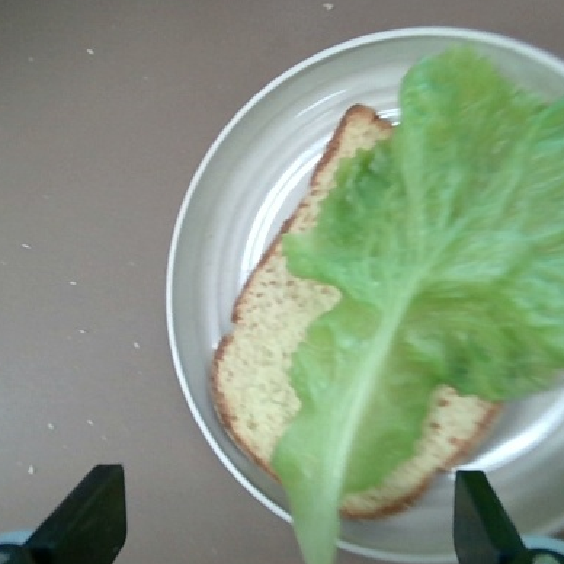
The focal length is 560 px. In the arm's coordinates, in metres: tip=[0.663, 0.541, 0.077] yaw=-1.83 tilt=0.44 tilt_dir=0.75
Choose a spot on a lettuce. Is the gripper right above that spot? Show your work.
Lettuce: at (489, 244)
Where the gripper would land: (310, 473)
Gap right in the image: about 0.055 m
Gap up in the image: about 0.071 m
Image right, in the arm's axes = (cos(yaw), sin(yaw)) = (cos(-1.83), sin(-1.83)) = (-0.256, -0.967)
Image up, in the arm's axes = (-sin(yaw), cos(yaw)) = (0.967, -0.256)
Move = gap right * image right + gap up * image up = 0.055 * (-0.256, -0.967) + 0.071 * (0.967, -0.256) = (0.055, -0.071) m
Goal = tip + move = (0.663, 0.541) + (0.055, -0.071) = (0.718, 0.470) m
Distance to move = sqrt(0.055^2 + (-0.071)^2) = 0.090 m
Lined up (within 0.02 m)? 0.090 >= 0.02, so no
